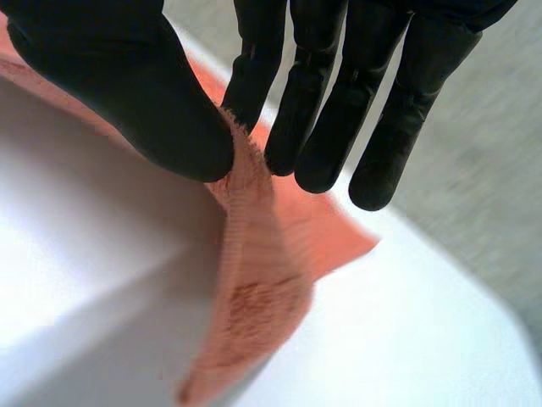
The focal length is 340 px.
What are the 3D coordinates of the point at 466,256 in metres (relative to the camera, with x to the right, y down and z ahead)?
(0.367, 0.103, 0.613)

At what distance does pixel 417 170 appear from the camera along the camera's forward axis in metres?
0.614

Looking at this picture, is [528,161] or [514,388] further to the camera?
[528,161]

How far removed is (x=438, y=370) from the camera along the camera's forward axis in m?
0.326

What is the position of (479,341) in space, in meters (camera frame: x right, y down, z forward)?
(0.281, 0.186, 0.437)

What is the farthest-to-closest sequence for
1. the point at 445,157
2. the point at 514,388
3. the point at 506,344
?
the point at 445,157
the point at 506,344
the point at 514,388

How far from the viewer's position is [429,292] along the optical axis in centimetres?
46.1

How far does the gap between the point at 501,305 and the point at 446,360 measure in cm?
34.9

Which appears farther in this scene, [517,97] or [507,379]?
[517,97]

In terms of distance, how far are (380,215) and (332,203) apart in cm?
14.2

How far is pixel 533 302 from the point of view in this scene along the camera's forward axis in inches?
22.93

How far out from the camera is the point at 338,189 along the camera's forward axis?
566mm

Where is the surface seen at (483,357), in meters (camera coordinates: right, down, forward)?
(0.268, 0.194, 0.409)

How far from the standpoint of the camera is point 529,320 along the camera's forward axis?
0.593 metres

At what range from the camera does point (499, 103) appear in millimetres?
535

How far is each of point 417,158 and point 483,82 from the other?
0.156 metres

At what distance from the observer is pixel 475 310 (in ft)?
1.681

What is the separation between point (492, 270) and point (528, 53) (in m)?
0.364

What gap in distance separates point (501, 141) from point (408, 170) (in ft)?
0.495

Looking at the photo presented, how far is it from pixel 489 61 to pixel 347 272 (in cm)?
42.8

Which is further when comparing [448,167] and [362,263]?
[448,167]

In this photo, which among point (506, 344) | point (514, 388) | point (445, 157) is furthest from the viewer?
point (445, 157)

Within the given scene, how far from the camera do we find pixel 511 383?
0.401 metres
